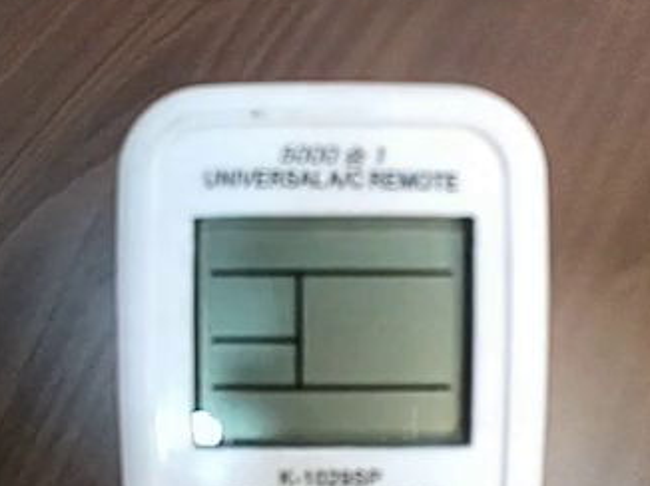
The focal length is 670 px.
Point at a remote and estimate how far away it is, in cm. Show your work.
Position in the image: (331, 425)
Edge pixels: (122, 433), (543, 433)
Apparent span = 543 - 122 = 421 px
True span ≈ 4.7 cm
Depth = focal length * true span / apparent span = 670 * 4.7 / 421 = 7.5 cm
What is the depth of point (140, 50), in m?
0.22
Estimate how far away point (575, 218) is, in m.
0.24
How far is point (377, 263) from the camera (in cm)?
7.1
